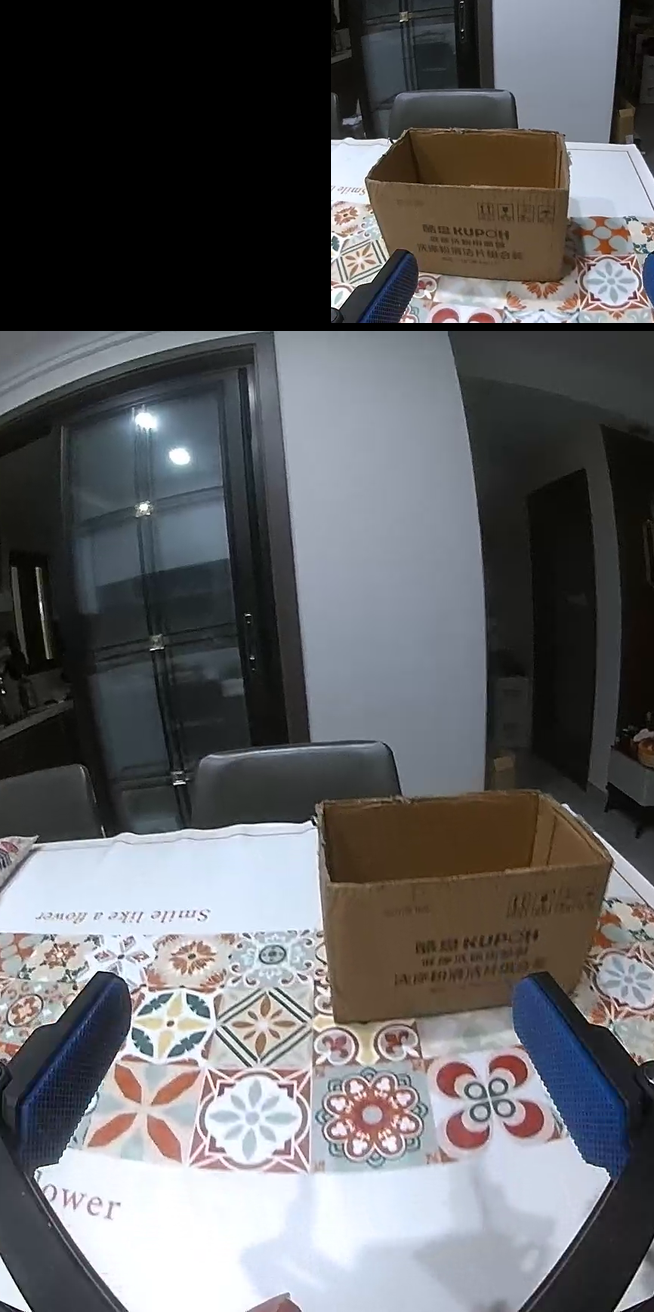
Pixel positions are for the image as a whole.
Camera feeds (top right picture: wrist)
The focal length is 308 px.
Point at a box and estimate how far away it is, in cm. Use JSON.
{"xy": [471, 219], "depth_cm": 32.7}
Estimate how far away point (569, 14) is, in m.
1.287
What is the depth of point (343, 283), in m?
0.354
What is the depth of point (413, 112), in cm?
81.1
